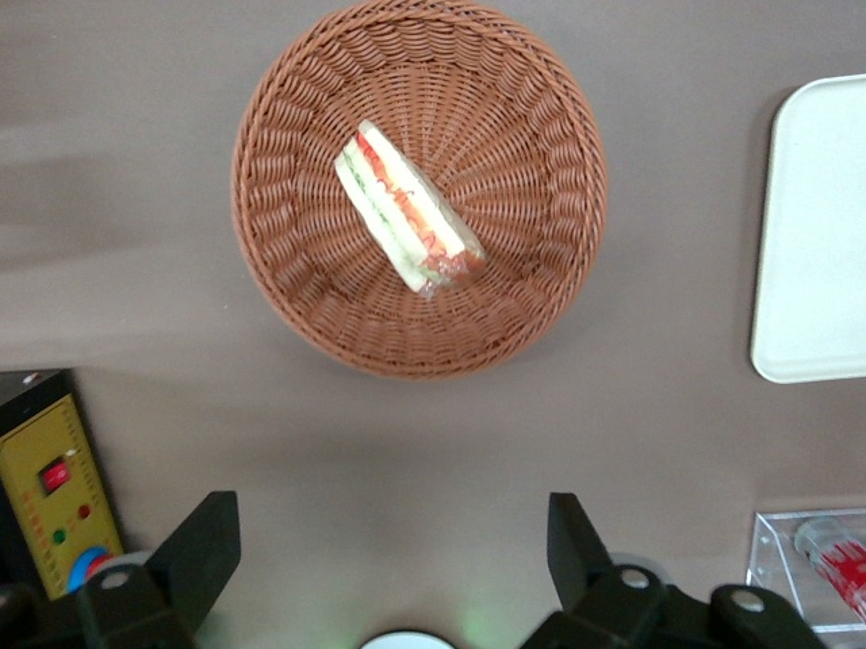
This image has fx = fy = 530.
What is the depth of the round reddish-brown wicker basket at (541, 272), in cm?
41.1
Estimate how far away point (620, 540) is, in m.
0.578
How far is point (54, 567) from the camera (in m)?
0.485
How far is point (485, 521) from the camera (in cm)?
57.4
